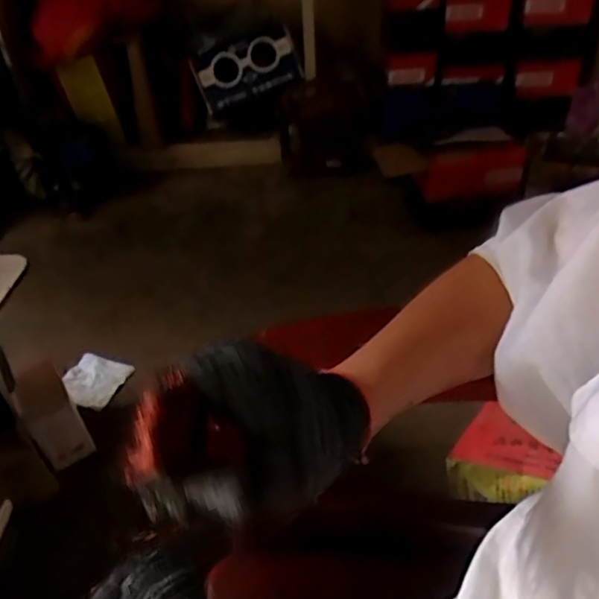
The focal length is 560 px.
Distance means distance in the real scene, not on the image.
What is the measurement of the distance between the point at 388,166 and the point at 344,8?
69.9 centimetres

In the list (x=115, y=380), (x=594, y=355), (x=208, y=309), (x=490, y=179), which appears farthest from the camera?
(x=490, y=179)

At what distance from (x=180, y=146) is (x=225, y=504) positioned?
63.10 inches

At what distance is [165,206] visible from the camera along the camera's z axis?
165.7 cm

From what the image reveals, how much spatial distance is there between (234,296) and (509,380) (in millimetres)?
1035

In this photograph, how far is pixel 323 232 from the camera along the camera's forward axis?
4.969 feet

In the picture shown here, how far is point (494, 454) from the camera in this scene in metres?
0.797

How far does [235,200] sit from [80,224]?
0.440 meters

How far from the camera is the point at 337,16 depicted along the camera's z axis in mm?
1777

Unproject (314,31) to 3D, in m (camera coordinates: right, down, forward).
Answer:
(0.046, -0.844, 1.760)

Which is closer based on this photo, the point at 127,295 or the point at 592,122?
the point at 127,295

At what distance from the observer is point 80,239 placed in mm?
1548

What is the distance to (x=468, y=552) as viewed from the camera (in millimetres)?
592

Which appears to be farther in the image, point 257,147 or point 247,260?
point 257,147

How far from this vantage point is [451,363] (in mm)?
354

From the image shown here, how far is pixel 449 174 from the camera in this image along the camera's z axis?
142.2cm

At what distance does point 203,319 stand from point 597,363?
41.24 inches

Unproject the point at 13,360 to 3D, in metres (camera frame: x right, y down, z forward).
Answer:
(-0.506, 0.109, 0.989)

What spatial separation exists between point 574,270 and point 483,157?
120.1 centimetres

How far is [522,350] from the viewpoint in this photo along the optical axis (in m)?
0.332

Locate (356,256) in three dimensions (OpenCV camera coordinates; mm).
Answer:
(146, -110, 1430)

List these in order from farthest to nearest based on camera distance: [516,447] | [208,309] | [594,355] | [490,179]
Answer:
[490,179] → [208,309] → [516,447] → [594,355]

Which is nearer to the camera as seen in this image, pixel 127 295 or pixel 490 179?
pixel 127 295
